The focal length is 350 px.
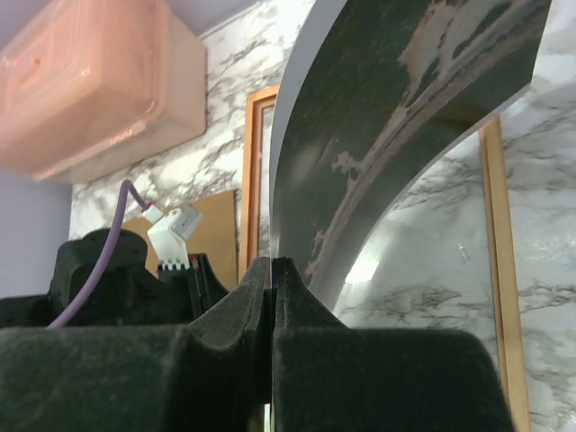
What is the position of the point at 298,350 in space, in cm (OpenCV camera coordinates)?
(0.1, 1.2, 3.2)

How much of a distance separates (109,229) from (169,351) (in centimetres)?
34.2

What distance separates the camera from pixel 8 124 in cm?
56.6

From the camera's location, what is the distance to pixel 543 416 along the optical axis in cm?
31.3

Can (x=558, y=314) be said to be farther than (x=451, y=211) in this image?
No

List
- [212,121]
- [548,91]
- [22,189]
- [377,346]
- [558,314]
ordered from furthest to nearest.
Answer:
[22,189] → [212,121] → [548,91] → [558,314] → [377,346]

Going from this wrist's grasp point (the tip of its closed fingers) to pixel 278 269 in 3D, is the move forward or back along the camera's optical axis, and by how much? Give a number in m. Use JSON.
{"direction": "back", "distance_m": 0.026}

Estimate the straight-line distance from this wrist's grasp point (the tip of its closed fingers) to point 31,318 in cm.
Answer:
28.4

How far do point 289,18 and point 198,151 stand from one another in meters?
0.263

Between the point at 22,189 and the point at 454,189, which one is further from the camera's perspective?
the point at 22,189

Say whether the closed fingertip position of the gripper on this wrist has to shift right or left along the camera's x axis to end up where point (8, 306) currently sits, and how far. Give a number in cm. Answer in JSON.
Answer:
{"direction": "left", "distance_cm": 24.1}

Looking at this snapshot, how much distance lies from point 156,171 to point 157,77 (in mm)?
206

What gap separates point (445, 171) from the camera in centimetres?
39.2

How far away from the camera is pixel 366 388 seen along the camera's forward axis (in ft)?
0.099

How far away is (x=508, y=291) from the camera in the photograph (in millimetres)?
340

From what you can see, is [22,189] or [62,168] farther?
[22,189]

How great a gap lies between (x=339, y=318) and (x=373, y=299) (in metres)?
0.049

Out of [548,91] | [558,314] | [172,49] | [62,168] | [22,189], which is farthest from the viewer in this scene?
[22,189]

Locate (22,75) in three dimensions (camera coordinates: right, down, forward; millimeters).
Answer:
(-438, -233, 569)

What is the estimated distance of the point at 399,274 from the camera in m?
0.401

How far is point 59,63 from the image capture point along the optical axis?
0.500 meters

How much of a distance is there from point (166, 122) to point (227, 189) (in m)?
0.138

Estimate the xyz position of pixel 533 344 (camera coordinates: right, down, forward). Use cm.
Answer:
(22.6, 11.7, 32.4)

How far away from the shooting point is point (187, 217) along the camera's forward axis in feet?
1.345

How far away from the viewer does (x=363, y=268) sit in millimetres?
424

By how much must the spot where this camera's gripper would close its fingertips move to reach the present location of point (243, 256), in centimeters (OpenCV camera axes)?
(-6.2, 3.7, 36.8)

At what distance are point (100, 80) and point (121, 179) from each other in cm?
31.1
